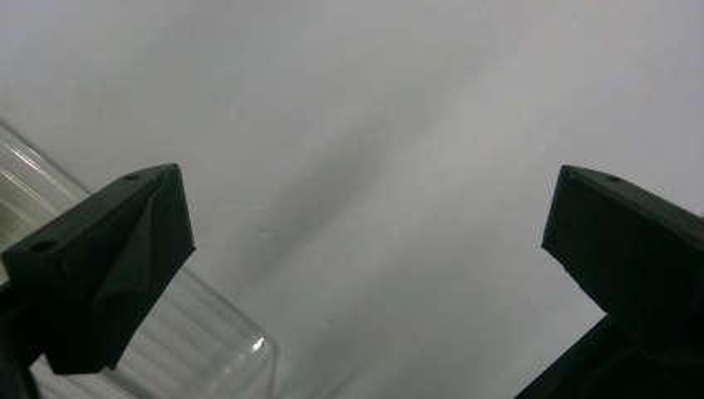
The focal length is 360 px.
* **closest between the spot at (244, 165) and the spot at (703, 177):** the spot at (244, 165)
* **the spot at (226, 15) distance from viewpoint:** 0.150 metres
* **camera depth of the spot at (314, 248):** 0.174 metres
